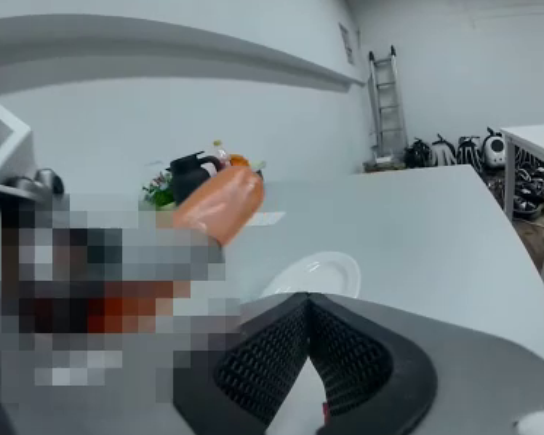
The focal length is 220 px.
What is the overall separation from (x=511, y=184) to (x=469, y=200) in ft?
3.548

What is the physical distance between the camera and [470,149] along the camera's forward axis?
1.780m

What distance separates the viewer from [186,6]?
616 millimetres

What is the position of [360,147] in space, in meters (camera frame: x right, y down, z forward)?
(1.091, -0.860, 2.489)

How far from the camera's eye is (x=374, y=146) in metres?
2.796

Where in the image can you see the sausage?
(214, 202)

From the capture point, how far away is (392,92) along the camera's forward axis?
2404mm

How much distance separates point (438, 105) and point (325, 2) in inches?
77.55

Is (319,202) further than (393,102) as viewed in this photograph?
No

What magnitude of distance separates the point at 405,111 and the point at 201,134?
2.831m

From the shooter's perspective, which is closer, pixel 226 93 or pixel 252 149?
pixel 226 93

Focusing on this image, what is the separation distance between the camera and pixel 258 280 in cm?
35.8

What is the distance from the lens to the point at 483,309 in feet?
0.530

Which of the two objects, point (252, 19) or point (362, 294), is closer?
point (362, 294)

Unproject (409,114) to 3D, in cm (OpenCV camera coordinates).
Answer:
(187.2, -138.9, 241.4)

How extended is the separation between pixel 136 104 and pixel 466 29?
360.1cm

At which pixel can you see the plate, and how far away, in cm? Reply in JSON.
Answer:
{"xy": [313, 275], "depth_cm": 30.9}

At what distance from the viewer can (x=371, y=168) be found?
226.2 centimetres

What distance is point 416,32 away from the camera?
1866mm
